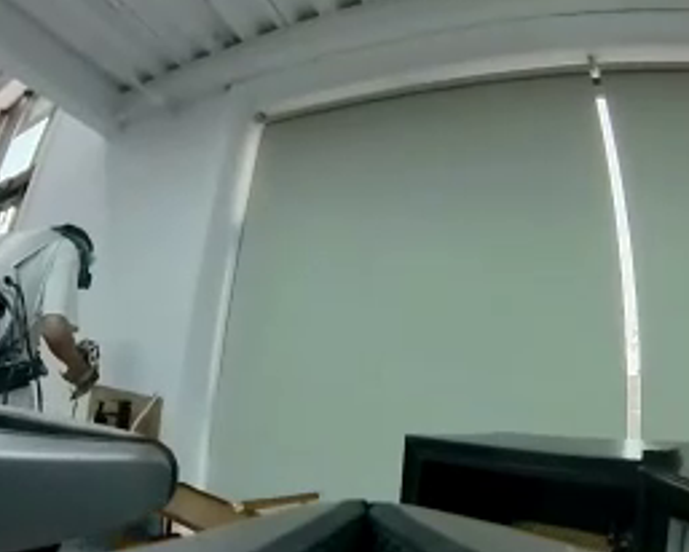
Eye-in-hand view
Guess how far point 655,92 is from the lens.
5 ft
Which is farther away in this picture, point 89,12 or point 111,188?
Point 111,188
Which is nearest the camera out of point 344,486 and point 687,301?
Point 687,301
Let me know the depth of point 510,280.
5 ft
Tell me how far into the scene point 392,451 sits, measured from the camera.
5 ft
